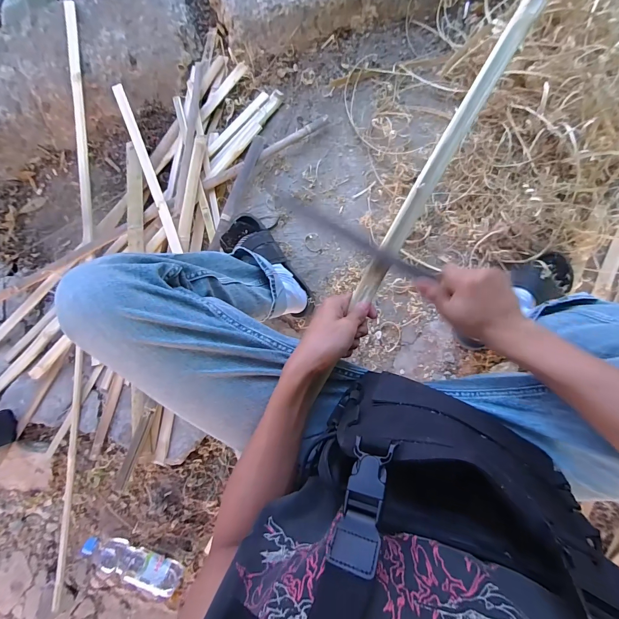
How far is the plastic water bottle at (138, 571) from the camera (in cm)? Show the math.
Opposite edges: (85, 541), (179, 585)
True size ≈ 25.3 cm
Size in the image = √((179 − 85)² + (585 − 541)²) = 104 px
Focal length ≈ 320 px
Depth = focal length × true size / size in the image = 320 × 25.3 / 104 = 77.8 cm
